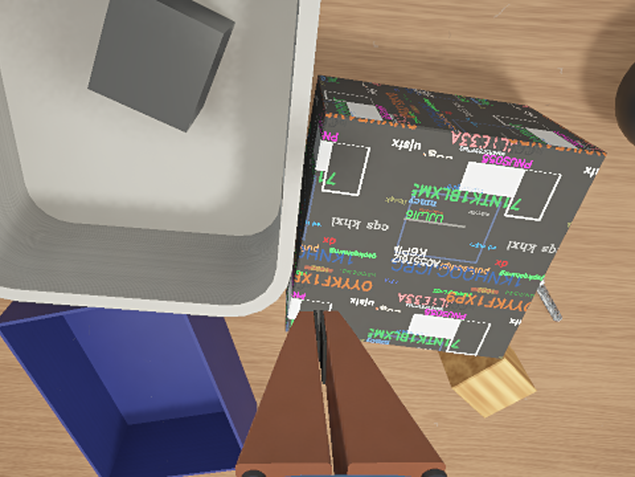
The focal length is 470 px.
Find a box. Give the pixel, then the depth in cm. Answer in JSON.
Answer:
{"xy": [431, 213], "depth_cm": 20.2}

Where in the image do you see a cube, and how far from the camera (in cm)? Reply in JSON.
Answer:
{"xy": [487, 379], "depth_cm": 30.4}

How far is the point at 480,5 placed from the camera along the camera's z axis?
0.759 feet

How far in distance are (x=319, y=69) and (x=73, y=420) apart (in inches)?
10.65

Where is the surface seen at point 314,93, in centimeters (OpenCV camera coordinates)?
(-0.2, -7.6, 24.7)

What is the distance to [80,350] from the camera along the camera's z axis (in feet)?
1.05

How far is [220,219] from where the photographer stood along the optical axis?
10.95 inches

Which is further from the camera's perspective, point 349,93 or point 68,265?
point 68,265

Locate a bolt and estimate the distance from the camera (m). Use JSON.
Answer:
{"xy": [548, 301], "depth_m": 0.313}

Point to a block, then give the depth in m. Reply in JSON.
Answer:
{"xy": [160, 57], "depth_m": 0.189}

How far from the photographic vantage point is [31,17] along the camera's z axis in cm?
21.8

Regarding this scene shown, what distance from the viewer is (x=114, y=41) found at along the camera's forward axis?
0.18 meters

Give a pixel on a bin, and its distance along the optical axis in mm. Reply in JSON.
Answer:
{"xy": [94, 164], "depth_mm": 257}

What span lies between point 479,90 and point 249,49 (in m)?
0.12

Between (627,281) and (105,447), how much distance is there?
37.3cm

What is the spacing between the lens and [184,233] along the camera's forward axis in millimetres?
279

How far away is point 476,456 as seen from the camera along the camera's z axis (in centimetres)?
40.3

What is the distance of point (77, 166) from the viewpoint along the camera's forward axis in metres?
0.26

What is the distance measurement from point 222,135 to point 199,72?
0.06 m

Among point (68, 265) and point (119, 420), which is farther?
point (119, 420)

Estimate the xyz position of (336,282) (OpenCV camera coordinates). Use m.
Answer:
(0.008, 0.020, 0.218)
